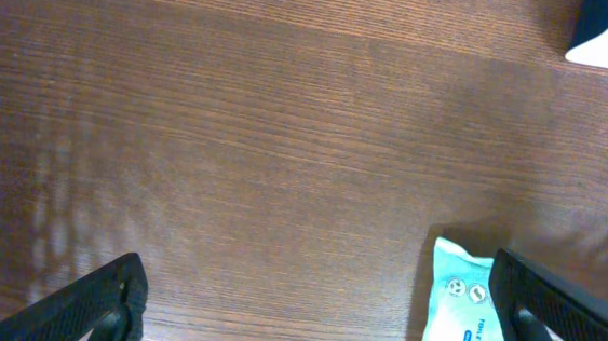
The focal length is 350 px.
[INFO] the pale teal pouch at 462,315 lateral side vs the fingertips: right
[INFO] remaining TCP advance to the pale teal pouch at 462,315 (cm): 11.3
